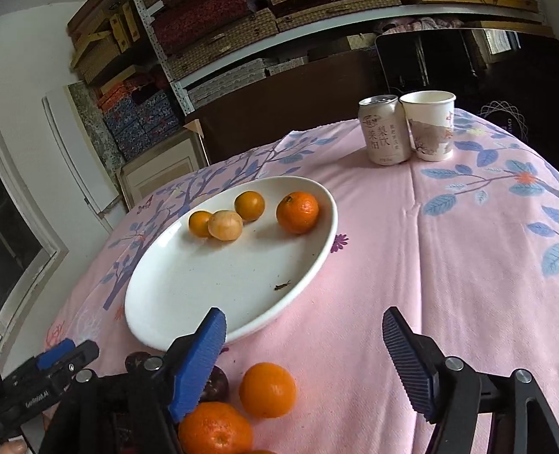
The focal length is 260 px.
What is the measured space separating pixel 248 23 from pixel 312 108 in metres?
0.486

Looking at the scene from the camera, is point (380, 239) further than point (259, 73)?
No

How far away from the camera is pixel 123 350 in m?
0.243

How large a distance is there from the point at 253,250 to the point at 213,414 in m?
0.184

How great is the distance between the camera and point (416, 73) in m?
0.780

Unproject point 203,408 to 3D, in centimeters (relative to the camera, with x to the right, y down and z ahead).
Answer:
(-4.8, 10.5, 12.3)

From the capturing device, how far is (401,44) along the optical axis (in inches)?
28.83

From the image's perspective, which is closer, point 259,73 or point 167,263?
point 167,263

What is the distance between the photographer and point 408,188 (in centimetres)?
27.1

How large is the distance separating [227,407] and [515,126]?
131.1cm

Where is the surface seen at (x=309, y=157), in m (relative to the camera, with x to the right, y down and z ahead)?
(0.051, -0.122, 0.443)

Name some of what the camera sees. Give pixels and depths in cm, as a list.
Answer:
- pale yellow-tan round fruit (226, 226): 29.9 cm
- white plate (163, 294): 28.4 cm
- tangerine (298, 212): 25.4 cm
- paper cup (430, 123): 26.1 cm
- drink can (383, 130): 29.9 cm
- pink tablecloth (474, 273): 15.3 cm

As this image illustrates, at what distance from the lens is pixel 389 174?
312 mm

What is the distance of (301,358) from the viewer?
0.558 ft

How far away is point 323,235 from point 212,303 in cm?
12.5

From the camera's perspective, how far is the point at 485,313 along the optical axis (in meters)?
0.127

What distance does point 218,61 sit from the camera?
995 mm

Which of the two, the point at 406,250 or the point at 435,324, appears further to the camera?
the point at 406,250
